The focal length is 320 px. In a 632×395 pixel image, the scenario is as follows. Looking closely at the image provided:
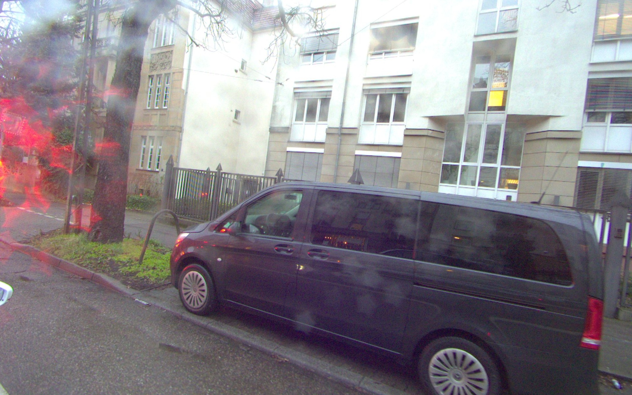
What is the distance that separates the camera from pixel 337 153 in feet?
50.2

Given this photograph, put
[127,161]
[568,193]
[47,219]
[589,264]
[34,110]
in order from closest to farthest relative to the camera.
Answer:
[589,264]
[127,161]
[47,219]
[568,193]
[34,110]

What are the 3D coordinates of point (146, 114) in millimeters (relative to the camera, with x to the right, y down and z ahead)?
(-11582, -6013, 22062)

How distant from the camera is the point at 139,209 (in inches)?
669

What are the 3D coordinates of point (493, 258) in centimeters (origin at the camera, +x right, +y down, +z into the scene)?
(146, 41, 269)

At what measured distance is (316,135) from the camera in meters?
16.2

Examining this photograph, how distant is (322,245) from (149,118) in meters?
22.7

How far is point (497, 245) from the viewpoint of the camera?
8.90 feet

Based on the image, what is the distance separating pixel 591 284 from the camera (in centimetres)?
242

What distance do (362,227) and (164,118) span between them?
851 inches

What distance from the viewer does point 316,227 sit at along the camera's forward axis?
3.48 meters

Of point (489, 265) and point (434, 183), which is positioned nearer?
point (489, 265)

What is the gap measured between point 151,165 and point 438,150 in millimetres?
18162

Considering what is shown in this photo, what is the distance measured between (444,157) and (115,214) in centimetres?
1231

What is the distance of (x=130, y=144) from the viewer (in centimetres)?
697

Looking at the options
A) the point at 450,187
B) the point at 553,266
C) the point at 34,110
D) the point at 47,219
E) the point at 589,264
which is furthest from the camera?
the point at 34,110

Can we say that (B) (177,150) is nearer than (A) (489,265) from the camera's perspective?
No

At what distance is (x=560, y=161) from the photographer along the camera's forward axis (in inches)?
451

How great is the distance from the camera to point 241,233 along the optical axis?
12.7ft

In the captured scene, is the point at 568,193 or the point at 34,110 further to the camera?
the point at 34,110

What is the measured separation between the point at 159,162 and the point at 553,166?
2150cm

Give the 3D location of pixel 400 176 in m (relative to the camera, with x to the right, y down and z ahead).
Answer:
(3.56, -1.22, 13.96)

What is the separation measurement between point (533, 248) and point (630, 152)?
39.3 ft
